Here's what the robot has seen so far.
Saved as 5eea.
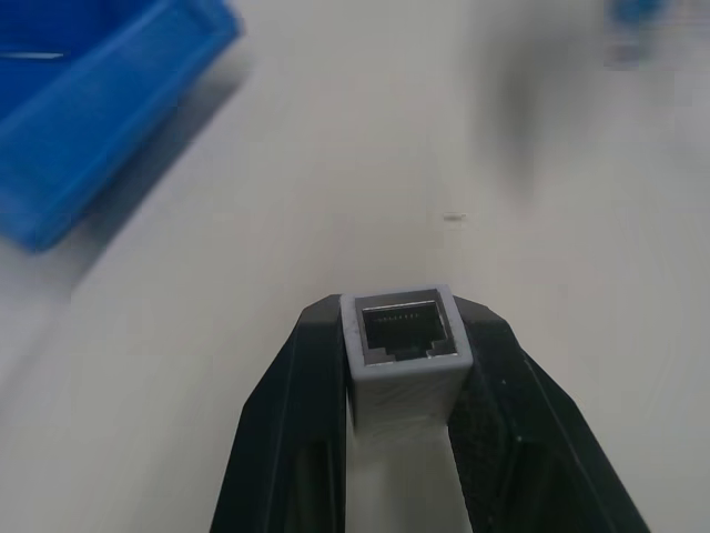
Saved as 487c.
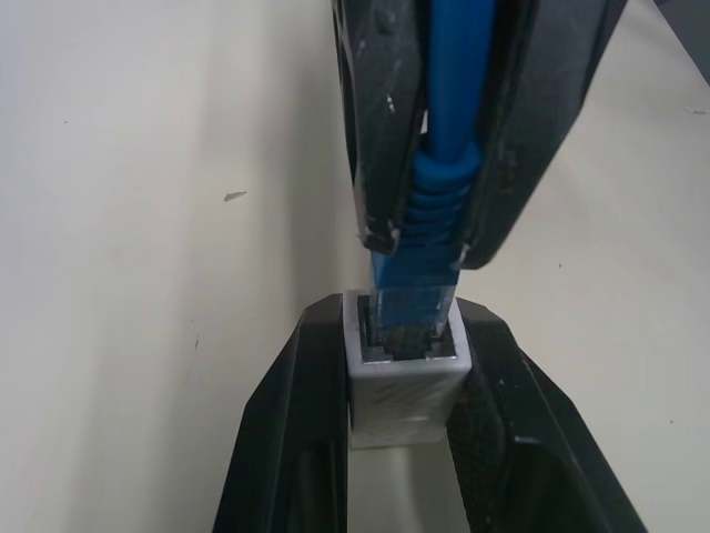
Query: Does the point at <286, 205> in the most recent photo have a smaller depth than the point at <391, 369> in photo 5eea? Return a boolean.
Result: False
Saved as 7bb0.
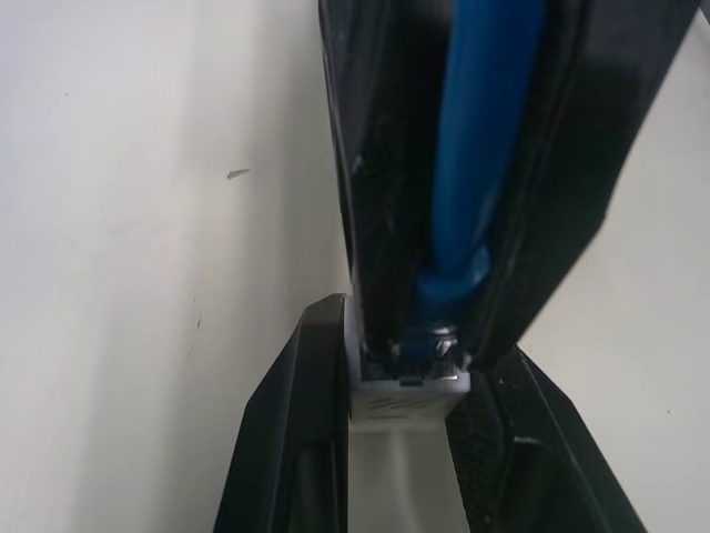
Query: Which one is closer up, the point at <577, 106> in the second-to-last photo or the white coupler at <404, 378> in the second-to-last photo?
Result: The point at <577, 106> in the second-to-last photo.
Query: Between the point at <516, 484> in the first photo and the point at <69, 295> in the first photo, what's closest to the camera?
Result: The point at <516, 484> in the first photo.
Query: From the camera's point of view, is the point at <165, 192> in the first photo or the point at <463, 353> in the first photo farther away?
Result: The point at <165, 192> in the first photo.
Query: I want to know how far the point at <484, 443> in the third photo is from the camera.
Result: 6.5 cm.
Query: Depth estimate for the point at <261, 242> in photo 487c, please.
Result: 12.2 cm.
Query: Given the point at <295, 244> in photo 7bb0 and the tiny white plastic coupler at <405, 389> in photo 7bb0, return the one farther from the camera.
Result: The point at <295, 244> in photo 7bb0.
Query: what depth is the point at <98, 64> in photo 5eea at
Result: 13.1 cm.
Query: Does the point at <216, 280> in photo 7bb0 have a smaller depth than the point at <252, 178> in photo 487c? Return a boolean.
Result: True
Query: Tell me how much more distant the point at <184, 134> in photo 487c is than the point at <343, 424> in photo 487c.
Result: 8.3 cm.
